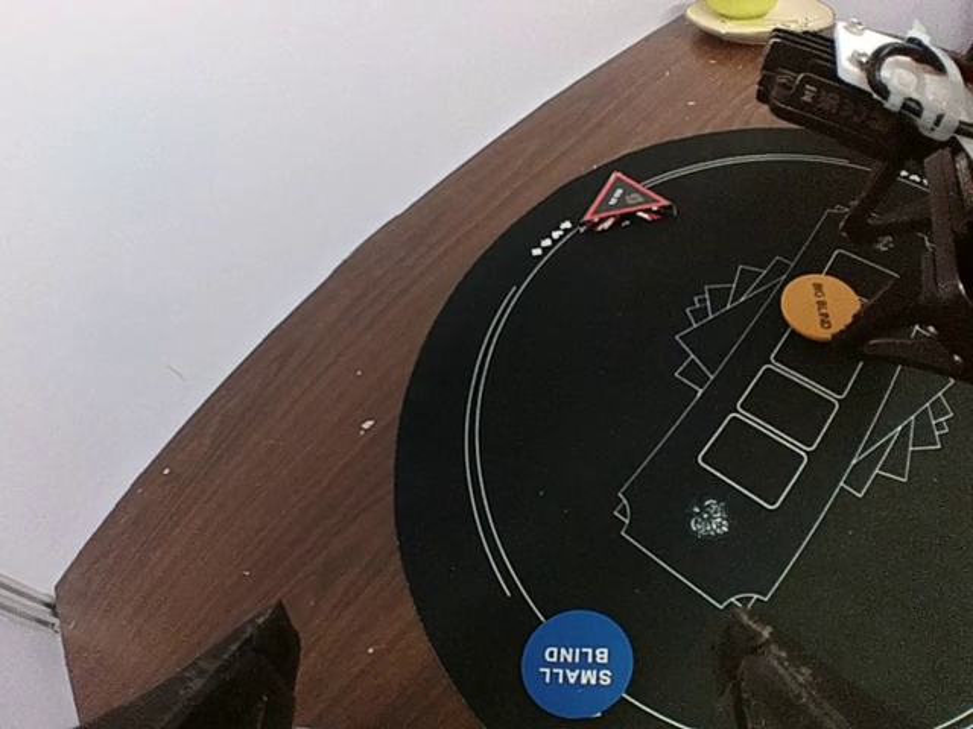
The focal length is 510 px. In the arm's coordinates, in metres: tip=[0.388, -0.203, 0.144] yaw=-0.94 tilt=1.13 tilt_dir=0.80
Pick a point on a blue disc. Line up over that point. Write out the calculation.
Blue disc: pixel (575, 667)
Where the gripper would land: (606, 684)
Offset right in the picture ≈ -0.014 m
Offset up in the picture ≈ 0.009 m
Picture right, in the arm's axes = (cos(yaw), sin(yaw)) = (cos(-0.94), sin(-0.94)) = (0.590, -0.808)
Picture up, in the arm's axes = (-sin(yaw), cos(yaw)) = (0.808, 0.590)
Move = offset right × picture right + offset up × picture up = -0.014 × (0.590, -0.808) + 0.009 × (0.808, 0.590) = (-0.001, 0.017) m
New position = tip + move = (0.388, -0.203) + (-0.001, 0.017) = (0.387, -0.186) m
Length of the move = √((-0.001)² + 0.017²) = 0.017 m
Lined up before moving (within 0.02 m)? 0.017 < 0.02, so yes
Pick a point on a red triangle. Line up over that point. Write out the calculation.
Red triangle: pixel (613, 204)
Where the gripper would land: (606, 684)
Offset right in the picture ≈ 0.043 m
Offset up in the picture ≈ 0.299 m
Picture right, in the arm's axes = (cos(yaw), sin(yaw)) = (cos(-0.94), sin(-0.94)) = (0.590, -0.808)
Picture up, in the arm's axes = (-sin(yaw), cos(yaw)) = (0.808, 0.590)
Move = offset right × picture right + offset up × picture up = 0.043 × (0.590, -0.808) + 0.299 × (0.808, 0.590) = (0.267, 0.142) m
New position = tip + move = (0.388, -0.203) + (0.267, 0.142) = (0.655, -0.061) m
Length of the move = √(0.267² + 0.142²) = 0.302 m
Lined up before moving (within 0.02 m)? 0.302 ≥ 0.02, so no
